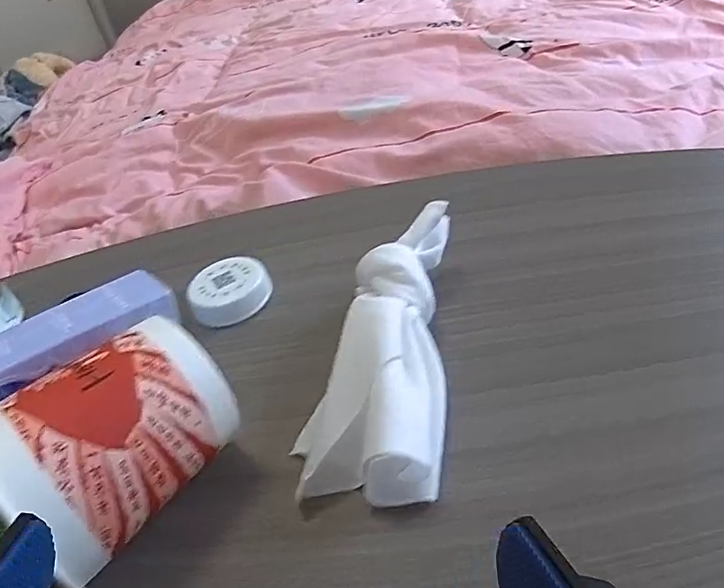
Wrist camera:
For this image, determine the depth of pixel 465,256.
A. 89.8 cm
B. 47.9 cm
C. 13.7 cm
D. 25.6 cm
D.
Estimate the depth separation of pixel 381,75 relative to pixel 178,586.
A. 53.8 cm
B. 88.7 cm
A.
Looking at this photo, what's the depth of pixel 116,444?
A. 22.6 cm
B. 35.9 cm
C. 14.2 cm
C.
